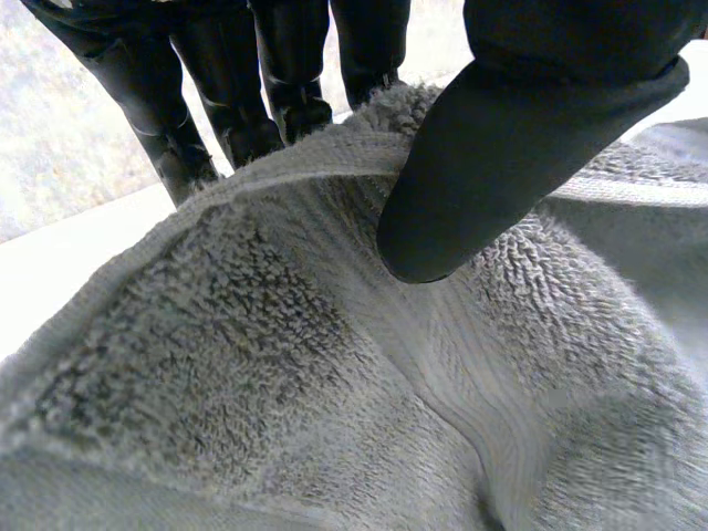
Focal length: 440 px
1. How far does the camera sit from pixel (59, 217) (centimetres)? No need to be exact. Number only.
64
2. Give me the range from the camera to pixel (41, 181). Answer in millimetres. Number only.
610
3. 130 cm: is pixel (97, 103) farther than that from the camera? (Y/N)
N.
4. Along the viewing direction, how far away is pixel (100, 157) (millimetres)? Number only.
630
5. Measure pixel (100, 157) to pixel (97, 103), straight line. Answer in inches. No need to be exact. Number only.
3
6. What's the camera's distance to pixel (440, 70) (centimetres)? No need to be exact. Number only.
85
